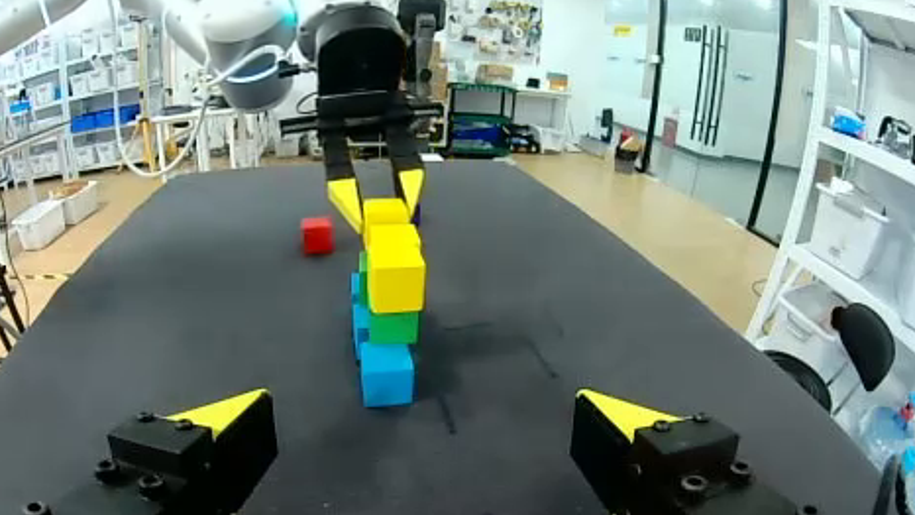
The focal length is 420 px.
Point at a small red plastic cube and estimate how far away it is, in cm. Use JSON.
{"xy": [315, 230], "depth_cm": 41.9}
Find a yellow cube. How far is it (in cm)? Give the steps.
Location: (397, 266)
Edges: (396, 242), (396, 313)
Apparent span = 313 − 242 = 71 px
Actual span ≈ 4.1 cm
Depth = focal length × actual span ÷ apparent span = 420 × 4.1 ÷ 71 = 24.3 cm
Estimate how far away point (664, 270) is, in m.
2.098
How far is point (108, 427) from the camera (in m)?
0.187
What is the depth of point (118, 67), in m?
3.081
